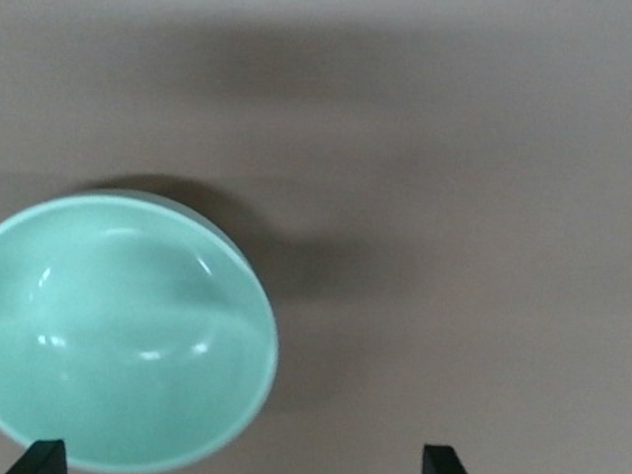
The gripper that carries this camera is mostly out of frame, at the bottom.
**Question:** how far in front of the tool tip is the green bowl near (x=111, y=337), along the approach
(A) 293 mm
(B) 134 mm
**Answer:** B

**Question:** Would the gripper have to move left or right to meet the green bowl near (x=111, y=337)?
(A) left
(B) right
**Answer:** A

